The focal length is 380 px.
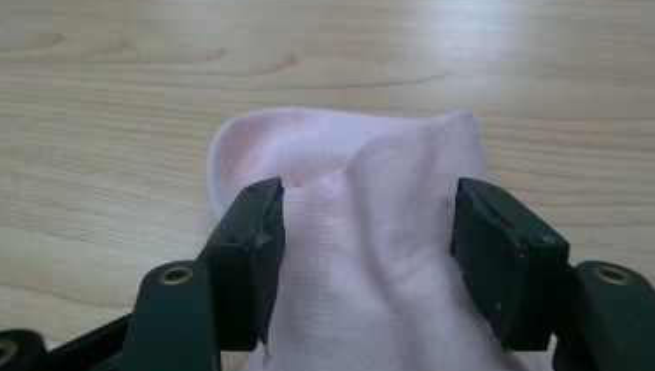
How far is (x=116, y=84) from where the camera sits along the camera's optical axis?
6.63 inches

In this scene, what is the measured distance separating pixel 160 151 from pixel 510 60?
144mm

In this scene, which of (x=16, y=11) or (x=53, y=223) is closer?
(x=53, y=223)

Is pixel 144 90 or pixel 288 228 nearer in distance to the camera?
pixel 288 228

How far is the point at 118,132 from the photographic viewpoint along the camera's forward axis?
0.507 ft

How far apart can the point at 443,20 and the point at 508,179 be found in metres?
0.084

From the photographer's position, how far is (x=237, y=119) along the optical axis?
128 millimetres

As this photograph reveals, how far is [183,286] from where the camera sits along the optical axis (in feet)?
0.210

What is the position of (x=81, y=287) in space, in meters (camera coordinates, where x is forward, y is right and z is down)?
(0.124, -0.079, 0.033)

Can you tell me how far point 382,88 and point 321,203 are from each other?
0.229 ft

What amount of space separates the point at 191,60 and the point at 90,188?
6.9 centimetres

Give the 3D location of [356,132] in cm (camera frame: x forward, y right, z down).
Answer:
(11.8, 0.9, -1.6)

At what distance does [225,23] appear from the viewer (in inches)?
7.16

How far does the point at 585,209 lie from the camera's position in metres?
0.119

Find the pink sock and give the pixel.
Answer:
(363, 240)

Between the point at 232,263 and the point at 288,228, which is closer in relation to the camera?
the point at 232,263

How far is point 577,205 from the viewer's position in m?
0.120

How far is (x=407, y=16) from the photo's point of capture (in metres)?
0.172
